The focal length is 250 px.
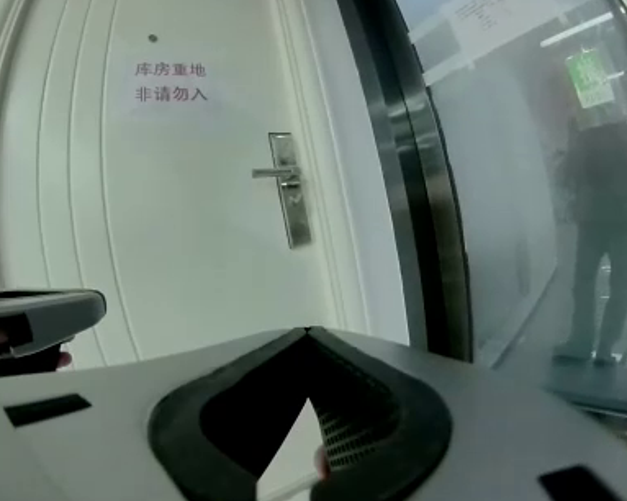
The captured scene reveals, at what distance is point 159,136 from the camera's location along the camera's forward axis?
0.491 metres

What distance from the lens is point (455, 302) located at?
0.830 metres

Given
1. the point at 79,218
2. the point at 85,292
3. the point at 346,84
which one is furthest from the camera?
the point at 346,84

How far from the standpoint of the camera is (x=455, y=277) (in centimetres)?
81.1

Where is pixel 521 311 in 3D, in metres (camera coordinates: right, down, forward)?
(0.637, 0.212, 0.641)

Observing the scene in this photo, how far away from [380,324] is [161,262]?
26.18 inches

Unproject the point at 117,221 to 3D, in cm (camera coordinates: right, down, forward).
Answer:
(-43.7, -4.9, 46.0)

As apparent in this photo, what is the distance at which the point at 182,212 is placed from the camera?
1.758 feet

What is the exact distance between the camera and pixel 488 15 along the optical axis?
0.427 metres

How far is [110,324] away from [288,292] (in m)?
0.448

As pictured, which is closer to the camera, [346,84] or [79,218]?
[79,218]

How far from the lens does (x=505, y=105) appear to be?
1.688ft

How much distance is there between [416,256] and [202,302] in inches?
26.01

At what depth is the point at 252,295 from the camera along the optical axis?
63.5cm

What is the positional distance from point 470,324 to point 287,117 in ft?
3.083

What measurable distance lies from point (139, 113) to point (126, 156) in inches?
4.45

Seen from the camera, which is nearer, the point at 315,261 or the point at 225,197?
the point at 225,197

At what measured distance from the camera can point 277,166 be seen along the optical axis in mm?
648

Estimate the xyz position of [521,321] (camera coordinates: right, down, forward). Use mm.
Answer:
(643, 245, 646)

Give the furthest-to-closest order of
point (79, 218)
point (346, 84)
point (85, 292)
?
point (346, 84) > point (79, 218) > point (85, 292)

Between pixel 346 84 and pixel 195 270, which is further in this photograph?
pixel 346 84

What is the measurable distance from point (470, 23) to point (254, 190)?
0.834 m

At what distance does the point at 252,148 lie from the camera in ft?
2.019
